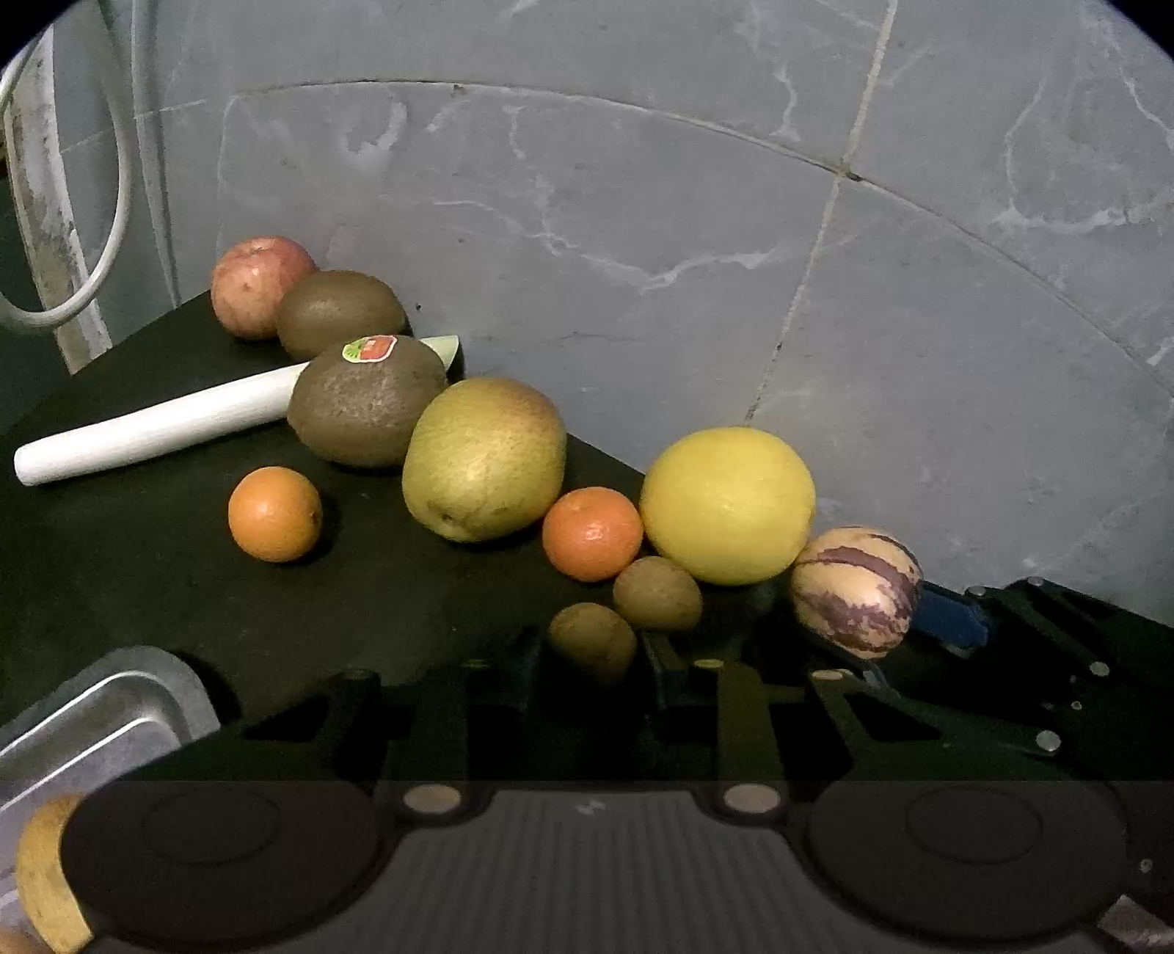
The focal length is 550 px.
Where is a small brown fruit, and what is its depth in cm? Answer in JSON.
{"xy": [593, 641], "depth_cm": 15.3}
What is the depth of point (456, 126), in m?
0.172
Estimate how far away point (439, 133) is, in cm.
17.7
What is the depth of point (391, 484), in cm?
20.7
